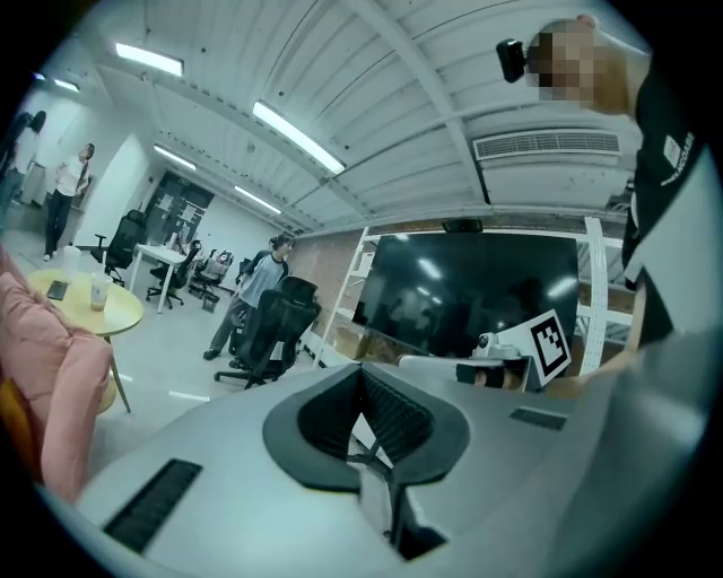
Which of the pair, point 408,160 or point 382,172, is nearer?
point 408,160

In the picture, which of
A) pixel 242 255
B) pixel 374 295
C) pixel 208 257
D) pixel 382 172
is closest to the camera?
pixel 374 295

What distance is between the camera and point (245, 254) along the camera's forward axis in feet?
13.033

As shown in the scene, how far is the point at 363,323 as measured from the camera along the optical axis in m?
1.105

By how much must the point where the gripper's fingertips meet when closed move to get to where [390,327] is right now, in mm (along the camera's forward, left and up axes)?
(854, -178, -201)

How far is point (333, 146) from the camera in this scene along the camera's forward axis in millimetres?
1800

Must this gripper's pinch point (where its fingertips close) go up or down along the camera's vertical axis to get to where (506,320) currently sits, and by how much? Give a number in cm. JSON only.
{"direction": "down", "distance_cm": 10.1}

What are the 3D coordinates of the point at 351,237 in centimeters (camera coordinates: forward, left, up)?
(326.2, 12.8, 92.2)

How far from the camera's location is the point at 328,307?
2.929 metres

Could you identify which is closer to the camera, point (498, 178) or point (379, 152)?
point (498, 178)

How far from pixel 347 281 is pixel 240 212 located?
415.6 centimetres

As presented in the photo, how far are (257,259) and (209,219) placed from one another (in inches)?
141.11

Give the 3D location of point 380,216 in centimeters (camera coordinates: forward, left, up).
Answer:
(274.3, -36.7, 115.7)

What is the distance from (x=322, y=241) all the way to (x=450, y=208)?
9.735 ft

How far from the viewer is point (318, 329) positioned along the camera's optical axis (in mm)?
2895

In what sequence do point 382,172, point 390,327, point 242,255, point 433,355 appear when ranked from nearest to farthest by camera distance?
point 433,355, point 390,327, point 382,172, point 242,255

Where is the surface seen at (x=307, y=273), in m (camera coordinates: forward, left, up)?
(3.851, 1.173, 0.250)

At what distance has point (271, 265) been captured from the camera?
1575 mm

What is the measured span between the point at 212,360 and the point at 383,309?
1.767 m

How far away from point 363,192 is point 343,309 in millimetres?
2018

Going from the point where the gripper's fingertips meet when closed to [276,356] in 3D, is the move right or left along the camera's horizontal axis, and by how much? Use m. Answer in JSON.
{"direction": "left", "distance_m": 0.620}

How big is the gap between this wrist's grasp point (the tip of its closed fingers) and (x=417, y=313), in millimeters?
843

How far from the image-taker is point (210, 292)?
278.7cm

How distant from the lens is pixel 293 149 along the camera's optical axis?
6.217 feet

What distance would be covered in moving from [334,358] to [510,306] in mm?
2193

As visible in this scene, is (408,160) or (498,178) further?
(408,160)

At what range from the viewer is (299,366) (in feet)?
7.141
